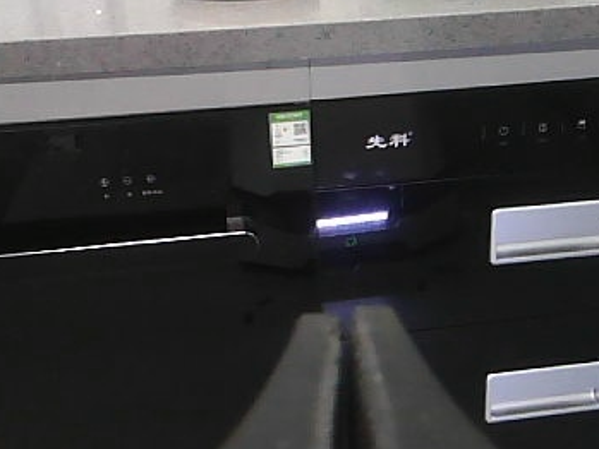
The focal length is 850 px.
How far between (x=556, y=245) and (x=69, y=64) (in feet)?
2.007

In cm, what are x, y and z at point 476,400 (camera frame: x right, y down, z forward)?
(23.5, 23.3, 114.3)

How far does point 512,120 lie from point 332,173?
0.713ft

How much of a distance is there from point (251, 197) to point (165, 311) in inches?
6.80

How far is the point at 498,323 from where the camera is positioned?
1.091 m

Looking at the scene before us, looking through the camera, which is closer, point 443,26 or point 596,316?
point 443,26

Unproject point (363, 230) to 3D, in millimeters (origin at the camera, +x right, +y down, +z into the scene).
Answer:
(76, 8, 1009)

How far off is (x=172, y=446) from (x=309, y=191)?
0.382 metres

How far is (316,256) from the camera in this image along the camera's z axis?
1.017 metres

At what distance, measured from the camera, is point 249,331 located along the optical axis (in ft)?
3.445

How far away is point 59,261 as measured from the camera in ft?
3.159

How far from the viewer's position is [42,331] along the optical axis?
3.318ft

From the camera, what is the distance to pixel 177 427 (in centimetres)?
109.9

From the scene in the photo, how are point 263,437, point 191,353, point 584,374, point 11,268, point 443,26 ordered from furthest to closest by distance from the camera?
point 584,374
point 191,353
point 11,268
point 443,26
point 263,437

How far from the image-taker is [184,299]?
101.8cm

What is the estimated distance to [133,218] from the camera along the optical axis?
0.969 metres

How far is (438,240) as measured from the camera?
1027 millimetres

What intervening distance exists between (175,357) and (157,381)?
0.040m

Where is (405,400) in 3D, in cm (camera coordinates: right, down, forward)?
(1.1, 1.9, 9.2)

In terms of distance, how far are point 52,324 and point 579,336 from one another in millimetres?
657

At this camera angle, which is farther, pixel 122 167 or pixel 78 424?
pixel 78 424

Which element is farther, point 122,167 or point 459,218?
point 459,218

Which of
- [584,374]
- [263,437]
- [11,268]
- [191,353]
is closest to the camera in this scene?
[263,437]
